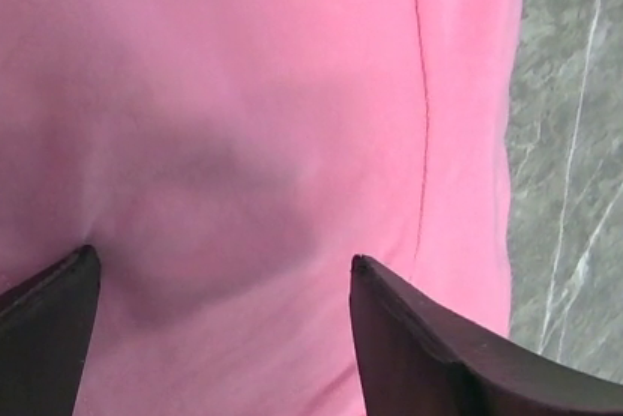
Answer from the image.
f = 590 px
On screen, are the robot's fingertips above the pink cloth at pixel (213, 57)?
no
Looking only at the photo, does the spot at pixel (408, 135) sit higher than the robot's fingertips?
yes
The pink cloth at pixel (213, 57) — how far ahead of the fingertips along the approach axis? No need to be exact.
5cm
